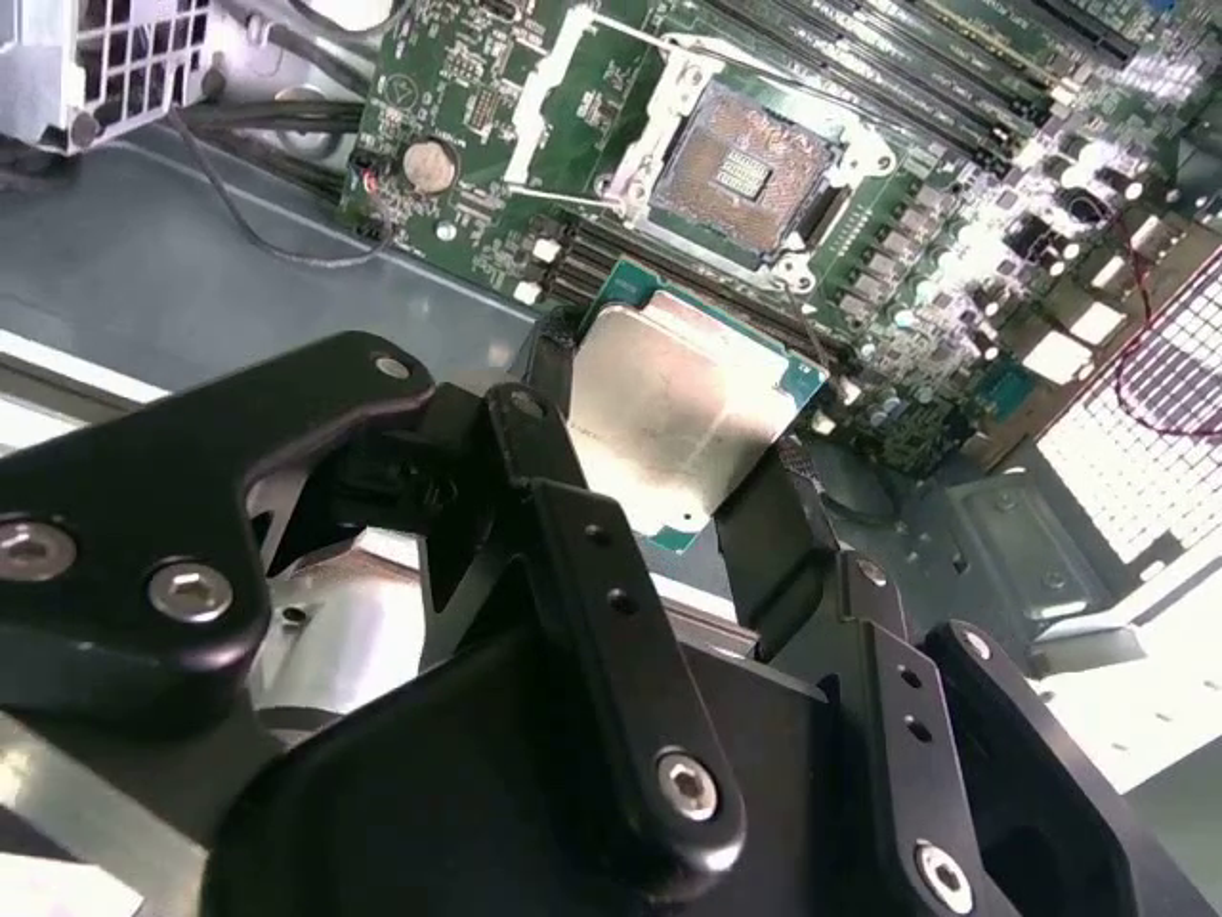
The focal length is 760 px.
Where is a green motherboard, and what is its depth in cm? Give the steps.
Location: (875, 180)
Opposite edges: (396, 236), (1173, 236)
Span in pixels = 1173 - 396 = 777 px
Physical span: about 31.2 cm
Distance = focal length * physical span / span in pixels = 760 * 31.2 / 777 = 30.5 cm
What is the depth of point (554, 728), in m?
0.073
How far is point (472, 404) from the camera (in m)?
0.120
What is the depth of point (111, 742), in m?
0.059
